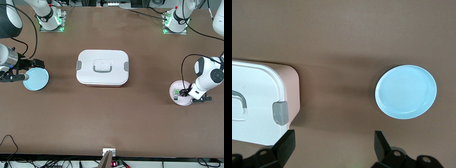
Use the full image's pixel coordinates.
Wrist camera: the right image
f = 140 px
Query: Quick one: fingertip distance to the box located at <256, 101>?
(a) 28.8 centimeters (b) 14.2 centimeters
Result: a
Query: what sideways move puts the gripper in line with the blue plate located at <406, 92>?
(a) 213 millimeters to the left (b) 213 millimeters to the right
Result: b
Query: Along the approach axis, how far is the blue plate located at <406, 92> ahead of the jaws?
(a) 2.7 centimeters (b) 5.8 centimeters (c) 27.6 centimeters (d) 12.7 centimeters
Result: c
